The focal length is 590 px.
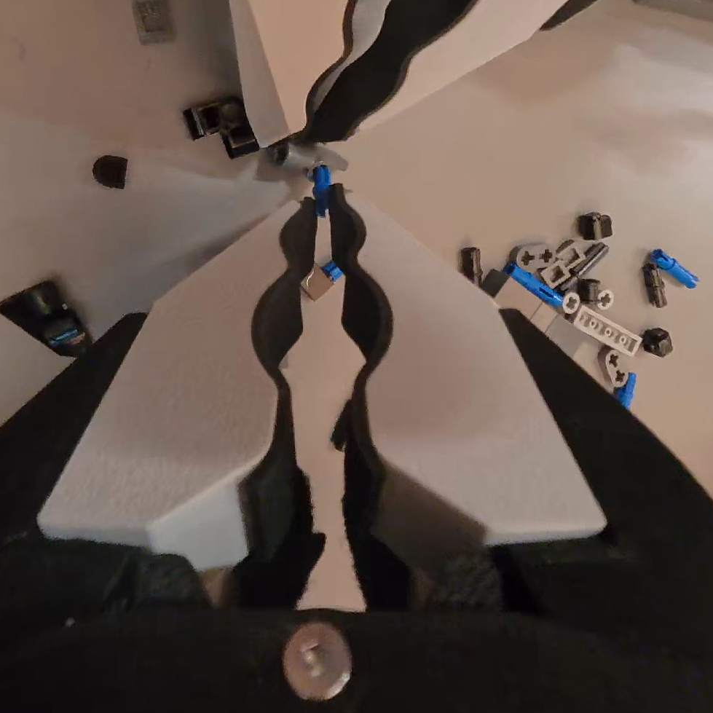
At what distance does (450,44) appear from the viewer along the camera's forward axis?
0.109 m

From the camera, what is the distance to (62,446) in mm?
73

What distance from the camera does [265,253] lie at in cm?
10.5

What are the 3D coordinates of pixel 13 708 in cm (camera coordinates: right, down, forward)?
(-2.7, 2.7, 5.1)

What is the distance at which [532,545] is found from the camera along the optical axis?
0.068 m

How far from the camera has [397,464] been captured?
2.92 inches

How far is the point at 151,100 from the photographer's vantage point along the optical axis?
13.9cm

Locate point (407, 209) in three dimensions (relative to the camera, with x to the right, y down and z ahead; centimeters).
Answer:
(1.5, -4.7, 17.6)

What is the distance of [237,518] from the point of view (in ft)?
0.238

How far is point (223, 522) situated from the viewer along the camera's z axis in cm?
7.1

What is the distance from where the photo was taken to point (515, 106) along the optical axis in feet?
0.585
